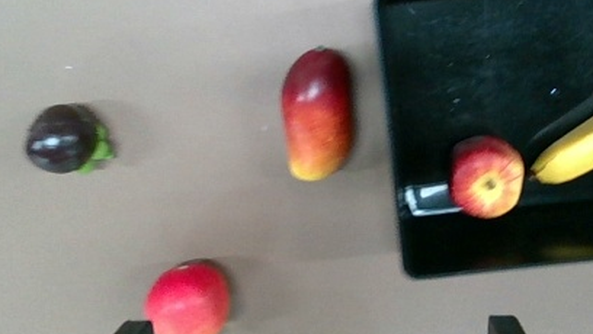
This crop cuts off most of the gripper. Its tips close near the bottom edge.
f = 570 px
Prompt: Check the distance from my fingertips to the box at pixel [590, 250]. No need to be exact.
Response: Something like 0.38 meters.

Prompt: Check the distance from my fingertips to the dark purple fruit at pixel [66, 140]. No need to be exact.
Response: Something like 0.41 meters.

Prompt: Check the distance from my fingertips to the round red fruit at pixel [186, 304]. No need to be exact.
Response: Something like 0.41 meters.

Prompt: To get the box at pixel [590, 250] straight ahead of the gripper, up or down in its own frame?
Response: Move the gripper down.

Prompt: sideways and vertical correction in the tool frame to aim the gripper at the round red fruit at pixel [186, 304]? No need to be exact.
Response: Go 0.15 meters left and 0.14 meters down.

